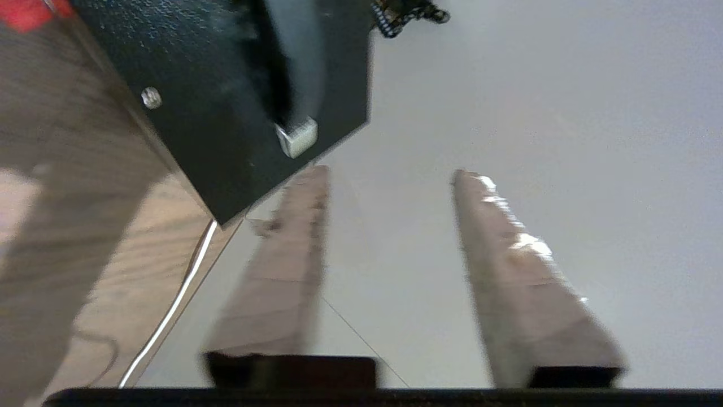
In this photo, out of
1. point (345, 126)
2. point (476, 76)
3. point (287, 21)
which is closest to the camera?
point (287, 21)

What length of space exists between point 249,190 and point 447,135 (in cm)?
27.1

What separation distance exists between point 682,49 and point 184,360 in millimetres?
784

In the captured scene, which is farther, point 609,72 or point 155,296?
point 155,296

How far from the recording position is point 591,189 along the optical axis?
37.7 cm

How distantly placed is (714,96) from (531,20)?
7.55 inches

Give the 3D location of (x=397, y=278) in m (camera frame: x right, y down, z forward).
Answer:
(0.050, 0.097, 0.477)

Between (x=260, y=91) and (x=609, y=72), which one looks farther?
(x=609, y=72)

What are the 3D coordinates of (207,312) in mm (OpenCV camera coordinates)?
(-252, 177, 594)

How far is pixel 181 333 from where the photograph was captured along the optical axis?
61.4 cm

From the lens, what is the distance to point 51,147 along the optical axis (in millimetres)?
300

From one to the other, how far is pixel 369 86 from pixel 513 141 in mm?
197

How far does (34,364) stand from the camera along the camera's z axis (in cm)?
43.6

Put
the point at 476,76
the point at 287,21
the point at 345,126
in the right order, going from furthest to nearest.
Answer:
the point at 476,76
the point at 345,126
the point at 287,21

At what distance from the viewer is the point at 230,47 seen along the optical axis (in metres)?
0.20

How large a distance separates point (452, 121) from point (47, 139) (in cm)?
40.8

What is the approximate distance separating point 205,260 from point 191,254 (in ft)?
0.16

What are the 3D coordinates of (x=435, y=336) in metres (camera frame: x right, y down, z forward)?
(0.095, 0.164, 0.451)

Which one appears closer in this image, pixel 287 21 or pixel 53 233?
pixel 287 21

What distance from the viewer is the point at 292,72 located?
225mm

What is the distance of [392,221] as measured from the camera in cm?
48.5

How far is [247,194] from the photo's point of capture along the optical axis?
0.947 feet

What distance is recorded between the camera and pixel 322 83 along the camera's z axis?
0.27 m
